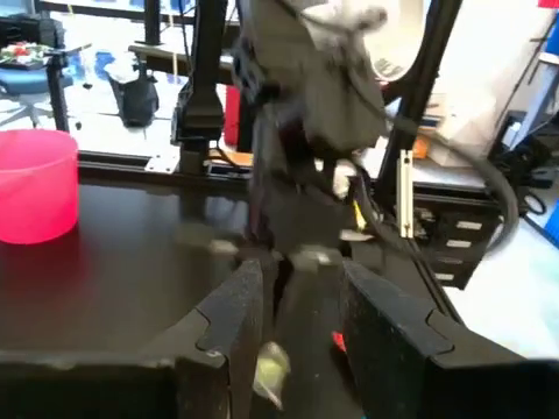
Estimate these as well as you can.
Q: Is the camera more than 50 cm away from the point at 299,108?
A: No
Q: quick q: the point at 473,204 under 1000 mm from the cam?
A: Yes
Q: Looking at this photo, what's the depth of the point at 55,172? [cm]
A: 44.7 cm
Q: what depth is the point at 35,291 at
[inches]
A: 16.2 in
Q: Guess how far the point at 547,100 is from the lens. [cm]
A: 232.9 cm
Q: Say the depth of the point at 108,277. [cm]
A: 44.9 cm
